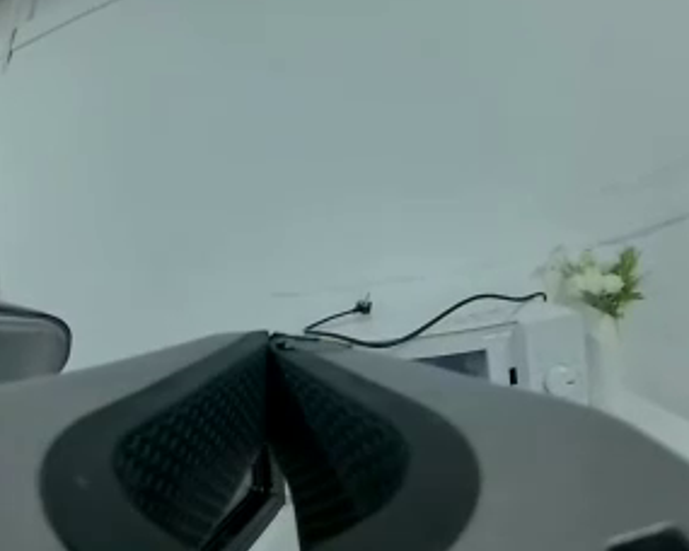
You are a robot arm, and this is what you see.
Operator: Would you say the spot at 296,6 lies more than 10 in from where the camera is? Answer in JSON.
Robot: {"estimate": true}
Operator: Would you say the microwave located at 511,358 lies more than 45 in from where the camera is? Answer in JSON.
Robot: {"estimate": false}
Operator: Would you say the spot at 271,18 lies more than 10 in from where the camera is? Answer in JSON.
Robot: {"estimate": true}
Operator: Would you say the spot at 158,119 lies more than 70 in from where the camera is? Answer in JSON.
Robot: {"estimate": false}
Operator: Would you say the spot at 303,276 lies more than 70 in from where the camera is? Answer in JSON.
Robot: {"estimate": false}
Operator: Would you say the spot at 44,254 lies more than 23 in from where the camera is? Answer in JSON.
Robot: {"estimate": true}
